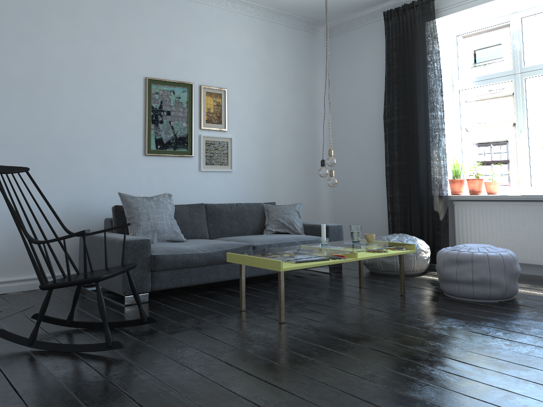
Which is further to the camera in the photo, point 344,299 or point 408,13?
point 408,13

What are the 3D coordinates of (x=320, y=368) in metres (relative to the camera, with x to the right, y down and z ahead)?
(0.23, 0.76, 2.39)

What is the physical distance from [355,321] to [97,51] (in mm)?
3472

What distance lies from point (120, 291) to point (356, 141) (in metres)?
3.75

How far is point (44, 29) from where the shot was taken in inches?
172

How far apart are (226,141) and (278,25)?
175 centimetres

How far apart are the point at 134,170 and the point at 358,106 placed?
303cm

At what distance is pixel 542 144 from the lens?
5059mm

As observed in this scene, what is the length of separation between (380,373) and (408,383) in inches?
5.9

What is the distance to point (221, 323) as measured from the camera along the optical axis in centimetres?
322

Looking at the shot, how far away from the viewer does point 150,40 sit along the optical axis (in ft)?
16.4

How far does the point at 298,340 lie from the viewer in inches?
111

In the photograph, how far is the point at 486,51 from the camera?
545cm

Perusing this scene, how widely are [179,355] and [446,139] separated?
14.0ft

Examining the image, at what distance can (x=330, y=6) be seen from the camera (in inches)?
229

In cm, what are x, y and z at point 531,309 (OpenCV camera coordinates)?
(178, 72, 347)

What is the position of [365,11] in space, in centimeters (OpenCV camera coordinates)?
(120, -242, 600)

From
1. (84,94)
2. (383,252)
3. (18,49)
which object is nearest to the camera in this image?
(383,252)

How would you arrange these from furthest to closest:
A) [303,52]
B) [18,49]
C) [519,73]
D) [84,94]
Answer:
1. [303,52]
2. [519,73]
3. [84,94]
4. [18,49]

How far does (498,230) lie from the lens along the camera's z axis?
5.00 m

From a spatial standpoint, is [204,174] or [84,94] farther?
[204,174]

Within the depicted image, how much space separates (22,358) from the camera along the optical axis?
8.48 feet
